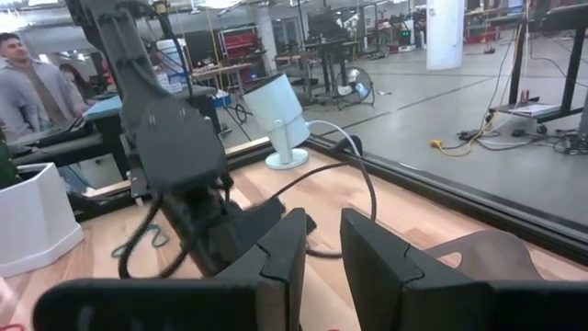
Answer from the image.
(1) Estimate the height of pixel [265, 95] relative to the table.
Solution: About 167 millimeters
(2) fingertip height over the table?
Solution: About 205 millimeters
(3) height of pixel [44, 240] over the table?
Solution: About 42 millimeters
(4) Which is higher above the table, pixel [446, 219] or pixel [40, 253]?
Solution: Pixel [40, 253]
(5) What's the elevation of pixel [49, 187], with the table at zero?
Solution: About 114 millimeters
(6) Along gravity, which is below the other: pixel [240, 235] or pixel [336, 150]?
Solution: Pixel [336, 150]
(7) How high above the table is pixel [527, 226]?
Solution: About 15 millimeters
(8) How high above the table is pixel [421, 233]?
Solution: About 0 millimeters
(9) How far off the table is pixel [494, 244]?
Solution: About 77 millimeters
